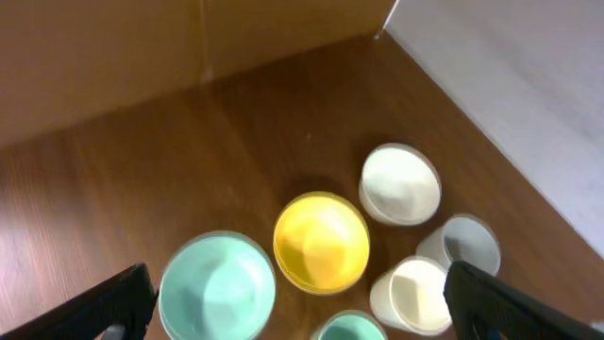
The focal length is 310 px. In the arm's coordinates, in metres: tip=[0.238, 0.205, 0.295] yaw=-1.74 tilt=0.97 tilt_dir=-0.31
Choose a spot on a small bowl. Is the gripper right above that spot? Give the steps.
Small bowl: pixel (322, 235)
Where the gripper would land: (251, 321)
Offset right in the image ~ 0.089 m
Offset up in the image ~ 0.110 m
Image right, in the arm's axes = (cos(yaw), sin(yaw)) = (cos(-1.74), sin(-1.74)) = (-0.168, -0.986)
Image up, in the arm's axes = (-sin(yaw), cos(yaw)) = (0.986, -0.168)
Move = offset right * image right + offset up * image up = 0.089 * (-0.168, -0.986) + 0.110 * (0.986, -0.168) = (0.094, -0.106) m
Target = tip + move = (0.238, 0.205) + (0.094, -0.106) = (0.332, 0.099) m
Length of the move = sqrt(0.094**2 + (-0.106)**2) = 0.142 m
Lined up (within 0.02 m)? 0.142 >= 0.02, so no
